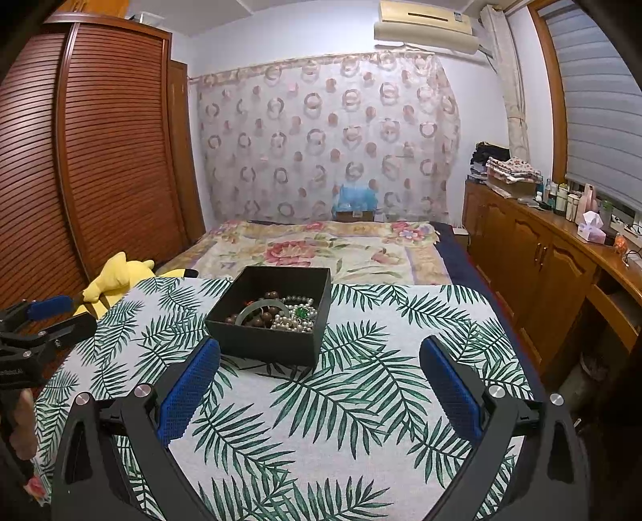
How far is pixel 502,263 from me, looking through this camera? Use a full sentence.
The range from the camera to pixel 502,263 is 1299 millimetres.
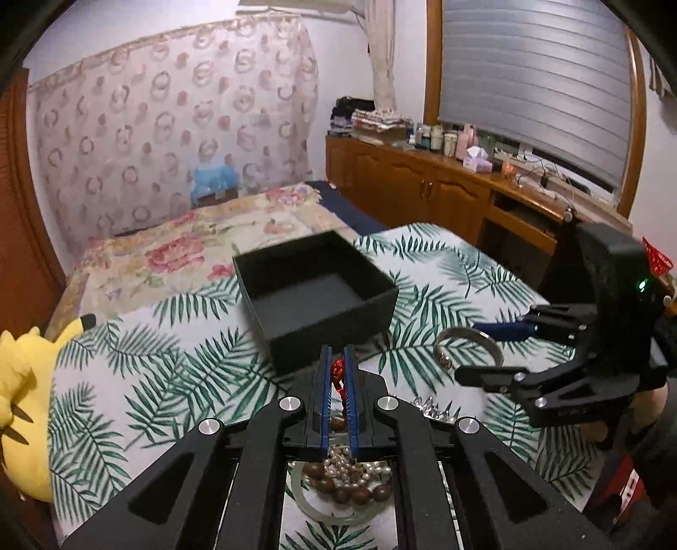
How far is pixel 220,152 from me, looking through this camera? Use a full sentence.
The range from the camera to pixel 220,152 is 1619 millimetres.
